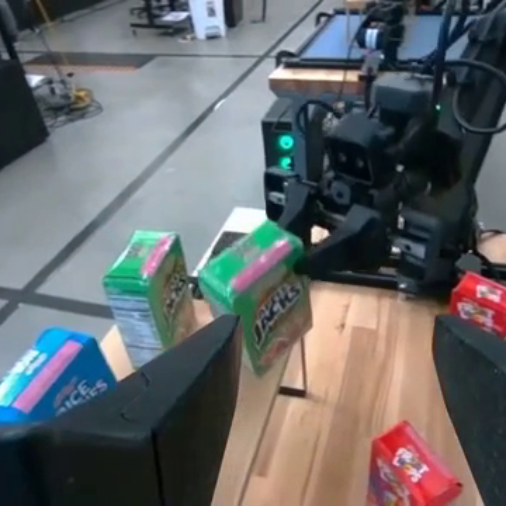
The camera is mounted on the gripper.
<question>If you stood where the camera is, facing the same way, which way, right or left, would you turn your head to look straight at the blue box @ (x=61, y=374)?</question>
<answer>Left</answer>
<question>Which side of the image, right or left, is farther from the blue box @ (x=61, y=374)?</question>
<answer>Right</answer>
